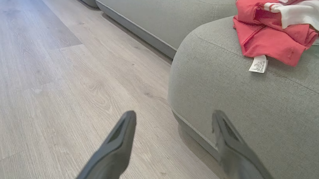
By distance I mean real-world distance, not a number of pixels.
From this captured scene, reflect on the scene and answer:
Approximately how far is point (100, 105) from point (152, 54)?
460 mm

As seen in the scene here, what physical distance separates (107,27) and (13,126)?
90.0 centimetres

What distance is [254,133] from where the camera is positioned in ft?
1.132

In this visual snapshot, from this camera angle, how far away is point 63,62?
3.206ft

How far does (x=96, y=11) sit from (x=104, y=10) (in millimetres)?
212

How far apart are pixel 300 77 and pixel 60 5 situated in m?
1.928

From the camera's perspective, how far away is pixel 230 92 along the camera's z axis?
0.368m

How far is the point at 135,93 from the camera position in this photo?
2.612ft

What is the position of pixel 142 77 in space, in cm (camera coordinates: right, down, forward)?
(-7.7, -5.6, 89.5)

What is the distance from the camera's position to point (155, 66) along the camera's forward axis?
973 millimetres

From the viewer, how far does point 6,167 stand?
530mm

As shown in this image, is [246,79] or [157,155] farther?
[157,155]

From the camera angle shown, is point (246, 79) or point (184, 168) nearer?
point (246, 79)

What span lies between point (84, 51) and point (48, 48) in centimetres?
19.9

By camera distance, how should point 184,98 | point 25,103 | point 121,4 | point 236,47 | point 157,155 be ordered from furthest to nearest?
point 121,4 > point 25,103 > point 157,155 > point 184,98 > point 236,47

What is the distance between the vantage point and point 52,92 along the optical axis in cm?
78.9

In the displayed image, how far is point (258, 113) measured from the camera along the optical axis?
1.082 feet

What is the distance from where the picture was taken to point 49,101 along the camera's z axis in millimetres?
748

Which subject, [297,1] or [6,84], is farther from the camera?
[6,84]

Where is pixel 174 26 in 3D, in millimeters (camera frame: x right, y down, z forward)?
(64, -273, 829)

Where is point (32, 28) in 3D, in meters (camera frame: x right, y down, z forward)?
(-0.806, -0.387, 1.283)

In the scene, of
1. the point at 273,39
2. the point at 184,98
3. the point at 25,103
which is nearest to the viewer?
the point at 273,39

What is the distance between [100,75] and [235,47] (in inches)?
26.27
